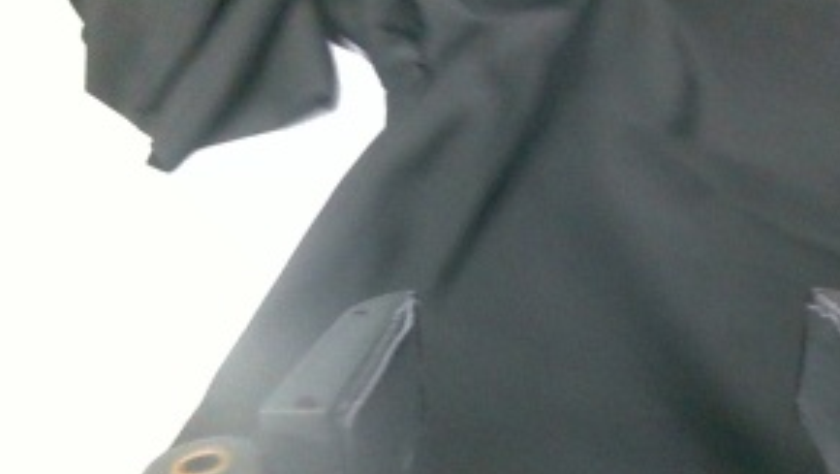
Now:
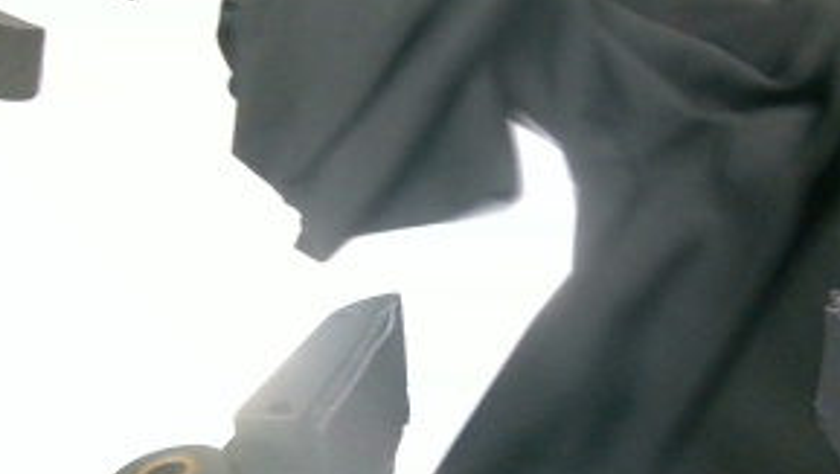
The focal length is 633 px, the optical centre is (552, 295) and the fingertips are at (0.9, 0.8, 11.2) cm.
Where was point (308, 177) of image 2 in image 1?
[155, 105]
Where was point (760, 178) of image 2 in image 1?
[526, 68]
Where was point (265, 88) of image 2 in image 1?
[113, 30]
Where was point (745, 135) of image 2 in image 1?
[515, 33]
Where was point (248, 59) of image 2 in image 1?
[96, 6]
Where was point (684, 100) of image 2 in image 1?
[465, 8]
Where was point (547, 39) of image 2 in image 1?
out of view
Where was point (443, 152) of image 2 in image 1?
[271, 69]
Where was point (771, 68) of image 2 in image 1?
out of view
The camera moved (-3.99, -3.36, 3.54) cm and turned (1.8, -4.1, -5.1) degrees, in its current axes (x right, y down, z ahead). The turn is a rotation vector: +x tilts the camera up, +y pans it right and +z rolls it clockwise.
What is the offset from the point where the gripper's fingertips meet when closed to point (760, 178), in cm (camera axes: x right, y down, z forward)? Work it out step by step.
In image 1: (526, 68)
Lens distortion: small
Corrected for the turn = (526, 68) rotated by (-1.8, 4.1, 5.1) degrees = (591, 91)
Shift in x = 591 − 760 = -169 px
Pixels from centre = 591 − 552 = 39 px
Depth = (focal length × move right − pixels from centre × move ahead) / shift = (633 × (-3.99) − 39 × 3.54) / (-169) = (-2525.67 − 138.06) / (-169) = -2663.73 / (-169) = 15.8 cm
Right of the camera = (x − centre x) × depth / focal length = (760 − 552) × 15.8 / 633 = 5.2 cm
Down from the camera = (y − centre y) × depth / focal length = (178 − 295) × 15.8 / 633 = -2.9 cm
From the fingertips = (right, down, depth) − fingertips = (5.2, -2.9, 15.8) − (0.9, 0.8, 11.2) = (4.3, -3.7, 4.6) cm
Is that point where the fingertips would close? no
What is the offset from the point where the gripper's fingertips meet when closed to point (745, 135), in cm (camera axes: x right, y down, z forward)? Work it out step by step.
In image 1: (515, 33)
Lens distortion: small
Corrected for the turn = (515, 33) rotated by (-1.8, 4.1, 5.1) degrees = (583, 56)
Shift in x = 583 − 745 = -162 px
Pixels from centre = 583 − 552 = 31 px
Depth = (focal length × move right − pixels from centre × move ahead) / shift = (633 × (-3.99) − 31 × 3.54) / (-162) = (-2525.67 − 109.74) / (-162) = -2635.41 / (-162) = 16.3 cm
Right of the camera = (x − centre x) × depth / focal length = (745 − 552) × 16.3 / 633 = 5.0 cm
Down from the camera = (y − centre y) × depth / focal length = (135 − 295) × 16.3 / 633 = -4.1 cm
From the fingertips = (right, down, depth) − fingertips = (5.0, -4.1, 16.3) − (0.9, 0.8, 11.2) = (4.1, -4.9, 5.1) cm
Is that point where the fingertips would close? no
